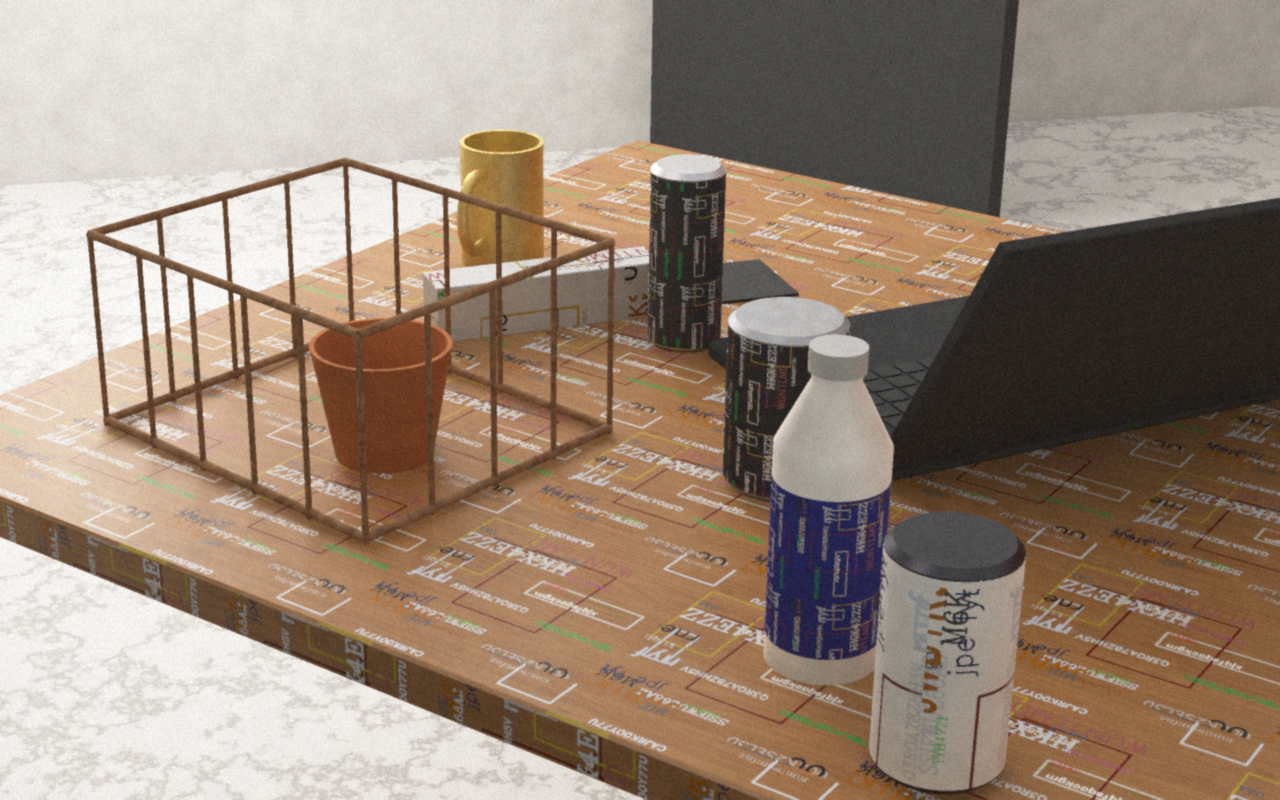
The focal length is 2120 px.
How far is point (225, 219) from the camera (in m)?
1.413
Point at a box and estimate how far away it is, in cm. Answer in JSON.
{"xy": [534, 294], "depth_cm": 153.8}
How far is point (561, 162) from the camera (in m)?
4.131
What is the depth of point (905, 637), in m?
0.983
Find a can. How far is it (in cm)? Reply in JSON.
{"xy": [686, 252], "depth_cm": 148.2}
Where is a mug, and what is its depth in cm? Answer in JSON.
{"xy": [506, 182], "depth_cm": 162.9}
